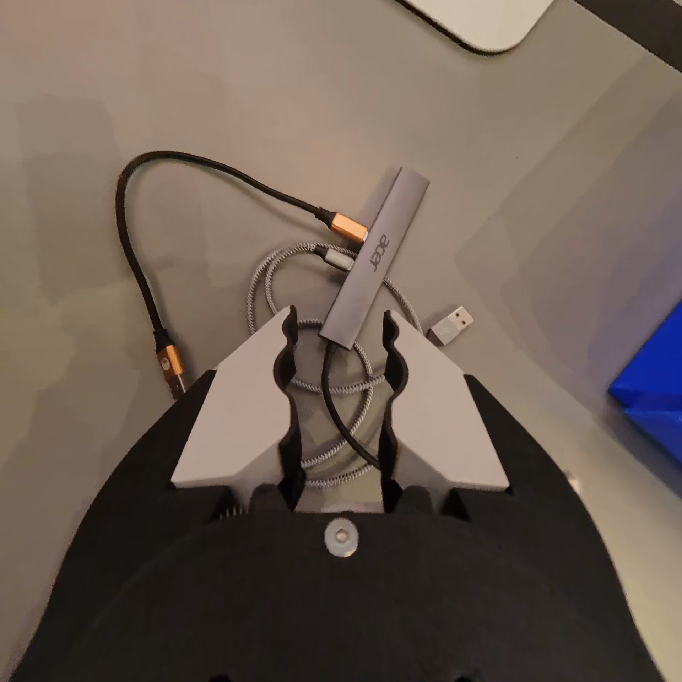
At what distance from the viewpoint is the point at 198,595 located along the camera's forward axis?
0.043 metres

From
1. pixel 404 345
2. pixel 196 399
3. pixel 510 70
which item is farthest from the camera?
pixel 510 70

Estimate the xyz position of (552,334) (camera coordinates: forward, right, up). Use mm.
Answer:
(182, 135, 4)

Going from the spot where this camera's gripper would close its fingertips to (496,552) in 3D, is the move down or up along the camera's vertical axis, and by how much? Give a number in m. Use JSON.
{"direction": "down", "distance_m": 0.050}

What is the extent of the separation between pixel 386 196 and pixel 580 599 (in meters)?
0.189

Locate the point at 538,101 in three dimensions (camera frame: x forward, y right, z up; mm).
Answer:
(198, 137, 166)

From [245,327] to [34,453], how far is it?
13.9 centimetres

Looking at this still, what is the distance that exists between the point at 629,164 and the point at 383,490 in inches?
10.69

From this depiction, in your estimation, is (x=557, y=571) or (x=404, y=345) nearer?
(x=557, y=571)

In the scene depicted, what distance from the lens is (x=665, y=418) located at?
0.438 ft

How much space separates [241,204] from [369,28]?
0.512ft

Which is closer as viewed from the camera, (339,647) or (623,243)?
(339,647)

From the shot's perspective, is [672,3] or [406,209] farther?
[672,3]

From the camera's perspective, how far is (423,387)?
8.7cm

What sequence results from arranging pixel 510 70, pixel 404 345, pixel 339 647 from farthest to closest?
pixel 510 70, pixel 404 345, pixel 339 647

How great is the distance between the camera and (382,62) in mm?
198

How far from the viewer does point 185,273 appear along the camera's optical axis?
0.179 meters

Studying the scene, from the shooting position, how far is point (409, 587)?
0.044 m

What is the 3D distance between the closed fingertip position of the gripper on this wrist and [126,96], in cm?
20.8

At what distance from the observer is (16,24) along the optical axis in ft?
0.628

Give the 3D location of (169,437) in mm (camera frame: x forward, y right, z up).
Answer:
(71, -43, -24)

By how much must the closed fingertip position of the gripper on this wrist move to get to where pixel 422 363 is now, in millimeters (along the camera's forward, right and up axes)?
(-55, 27, -23)

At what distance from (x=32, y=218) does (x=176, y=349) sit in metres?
0.124

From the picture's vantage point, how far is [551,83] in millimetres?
200

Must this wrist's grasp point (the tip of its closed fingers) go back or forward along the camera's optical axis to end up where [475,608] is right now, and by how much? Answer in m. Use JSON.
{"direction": "back", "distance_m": 0.110}

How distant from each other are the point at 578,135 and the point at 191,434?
28.8cm

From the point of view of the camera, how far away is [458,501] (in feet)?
0.198
